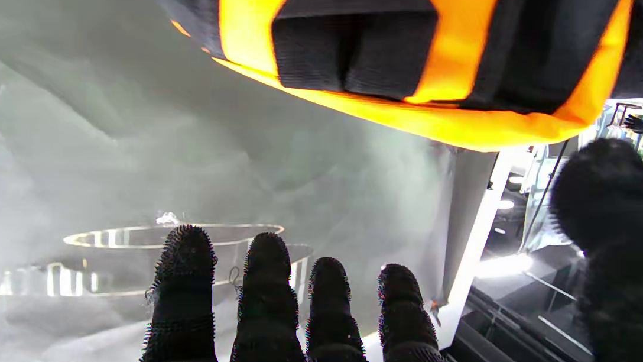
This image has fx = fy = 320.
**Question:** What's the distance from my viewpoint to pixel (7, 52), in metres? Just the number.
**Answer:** 0.410

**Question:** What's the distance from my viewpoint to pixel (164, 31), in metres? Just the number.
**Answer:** 0.517

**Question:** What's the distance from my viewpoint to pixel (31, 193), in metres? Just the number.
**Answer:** 0.462

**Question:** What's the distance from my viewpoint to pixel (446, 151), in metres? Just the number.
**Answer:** 1.100

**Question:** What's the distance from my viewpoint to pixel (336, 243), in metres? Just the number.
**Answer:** 0.861

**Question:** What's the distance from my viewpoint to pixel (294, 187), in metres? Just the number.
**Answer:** 0.730

